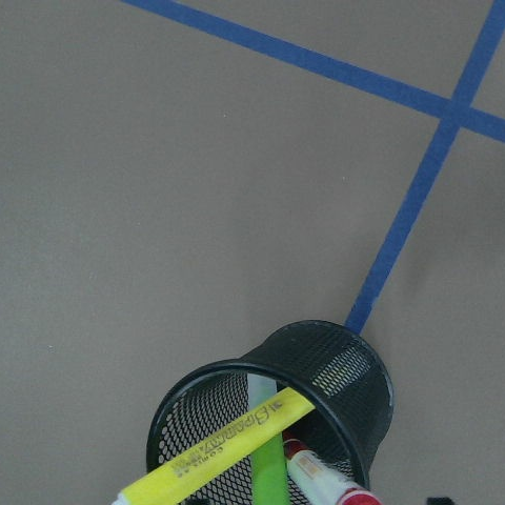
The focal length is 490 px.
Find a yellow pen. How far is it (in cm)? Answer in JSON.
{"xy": [221, 453], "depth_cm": 20.6}
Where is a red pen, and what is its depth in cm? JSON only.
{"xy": [327, 487], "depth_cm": 18.5}
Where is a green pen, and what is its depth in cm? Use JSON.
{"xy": [269, 476], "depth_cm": 21.0}
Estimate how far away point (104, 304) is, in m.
0.323
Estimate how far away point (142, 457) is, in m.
0.322
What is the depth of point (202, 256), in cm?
29.5
